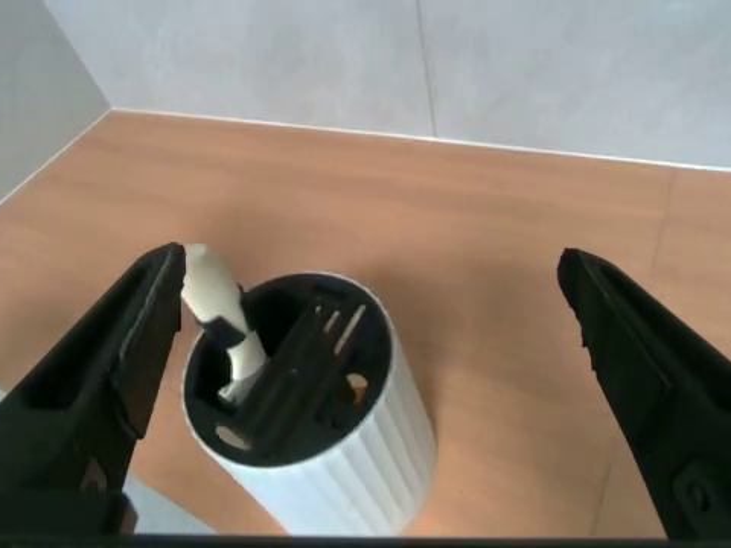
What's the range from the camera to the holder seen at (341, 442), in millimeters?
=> Roughly 284 mm from the viewpoint.
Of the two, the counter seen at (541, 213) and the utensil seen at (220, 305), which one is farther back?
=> The counter is the farther one.
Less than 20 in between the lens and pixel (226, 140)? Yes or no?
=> No
